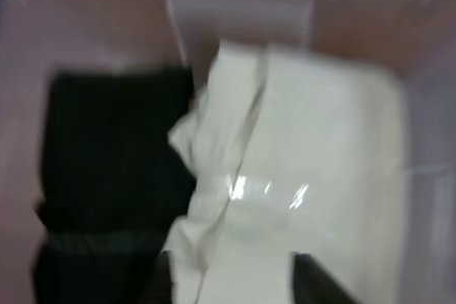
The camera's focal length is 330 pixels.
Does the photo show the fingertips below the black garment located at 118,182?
yes
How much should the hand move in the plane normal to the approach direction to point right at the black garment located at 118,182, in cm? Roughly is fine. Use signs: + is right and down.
[-8, 4]
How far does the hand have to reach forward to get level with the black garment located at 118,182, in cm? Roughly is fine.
11
